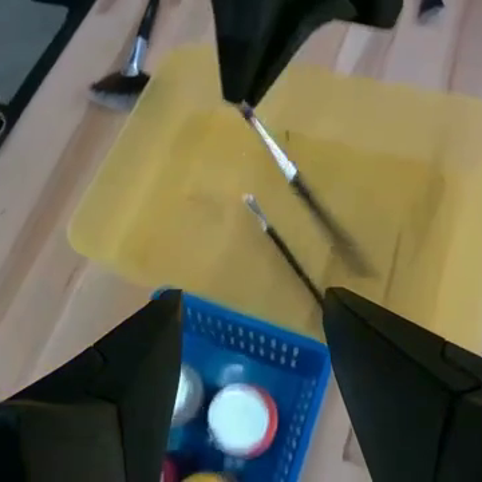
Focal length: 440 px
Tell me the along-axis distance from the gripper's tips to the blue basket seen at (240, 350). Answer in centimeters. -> 15.4 centimeters
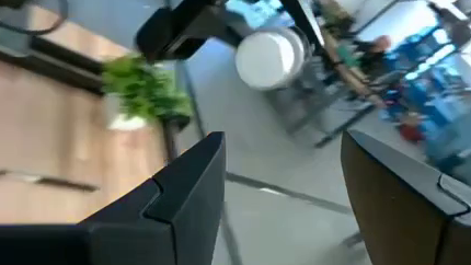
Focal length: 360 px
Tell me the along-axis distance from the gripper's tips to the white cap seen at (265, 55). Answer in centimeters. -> 9.1 centimeters
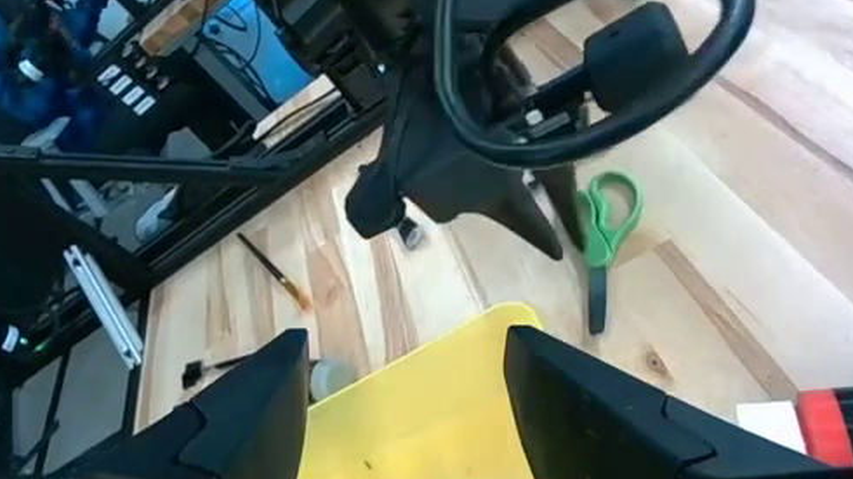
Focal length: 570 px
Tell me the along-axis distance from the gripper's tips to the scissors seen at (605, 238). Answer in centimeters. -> 25.3 centimeters
